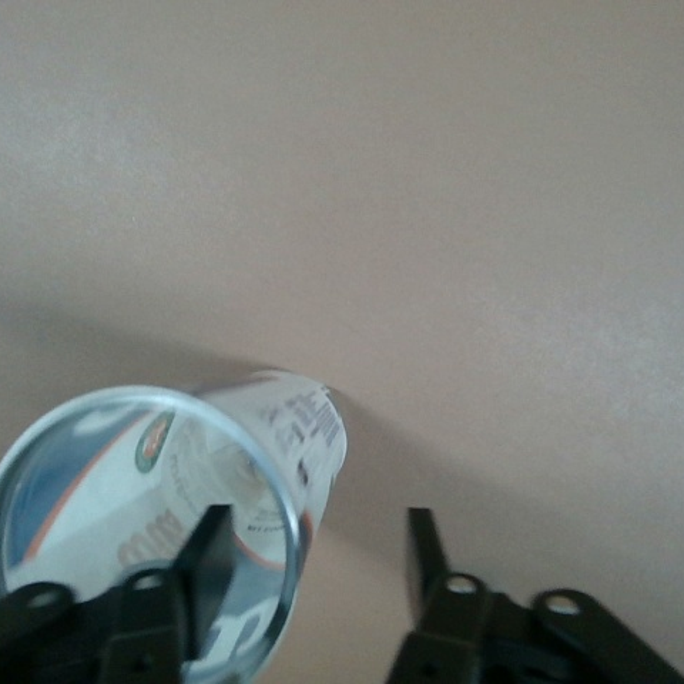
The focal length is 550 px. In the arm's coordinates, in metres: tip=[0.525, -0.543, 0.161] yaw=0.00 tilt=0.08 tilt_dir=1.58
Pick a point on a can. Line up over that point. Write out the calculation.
Can: pixel (100, 492)
Spot straight below the gripper: (330, 487)
Offset right in the picture ~ -0.065 m
Offset up in the picture ~ 0.020 m
Picture right, in the arm's axes = (cos(yaw), sin(yaw)) = (cos(0.00), sin(0.00)) = (1.000, 0.000)
Picture up, in the arm's axes = (-sin(yaw), cos(yaw)) = (0.000, 1.000)
Move = offset right * picture right + offset up * picture up = -0.065 * (1.000, 0.000) + 0.020 * (0.000, 1.000) = (-0.065, 0.020) m
Target = tip + move = (0.525, -0.543) + (-0.065, 0.020) = (0.460, -0.523) m
Length of the move = sqrt((-0.065)**2 + 0.020**2) = 0.068 m
Already lined up (within 0.02 m)? 0.068 >= 0.02, so no
